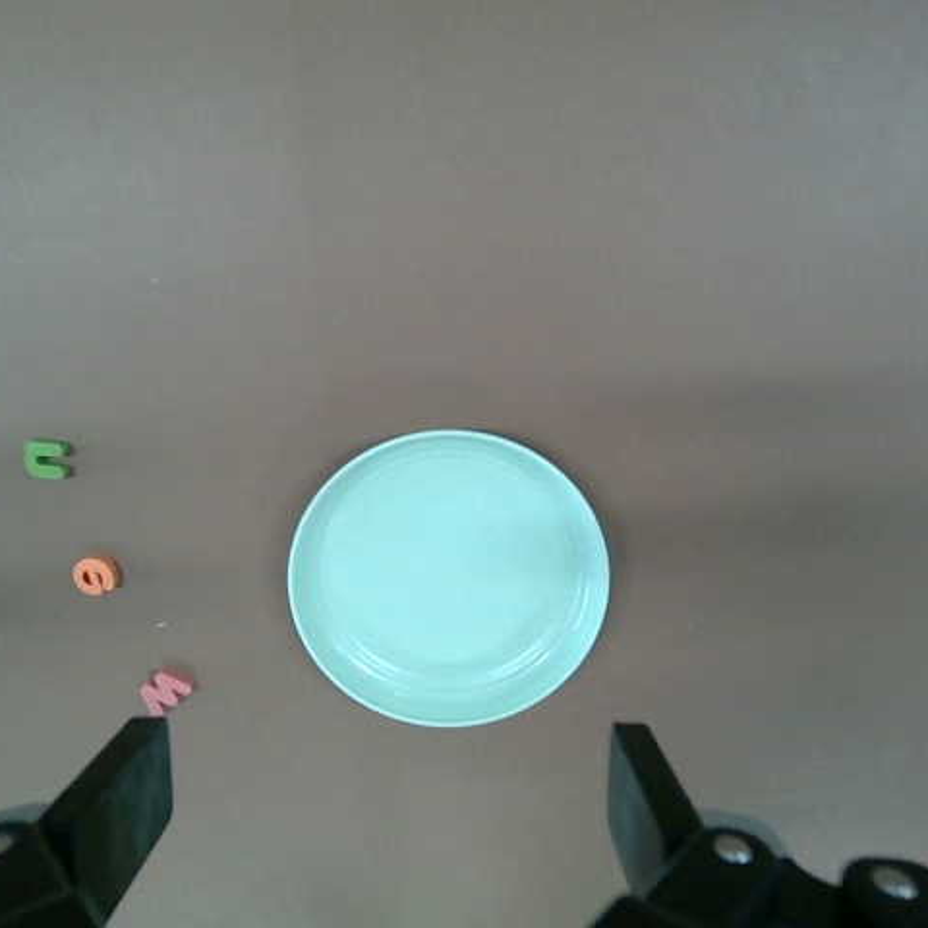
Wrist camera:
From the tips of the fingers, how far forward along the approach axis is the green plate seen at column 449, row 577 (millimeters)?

Close to 317mm.

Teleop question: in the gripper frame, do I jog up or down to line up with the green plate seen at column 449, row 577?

Shift down.

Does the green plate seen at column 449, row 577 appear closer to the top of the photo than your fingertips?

Yes.

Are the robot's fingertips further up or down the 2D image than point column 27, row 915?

The robot's fingertips are further up in the 2D image.

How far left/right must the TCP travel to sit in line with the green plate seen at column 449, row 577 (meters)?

0.016m to the right, more or less.

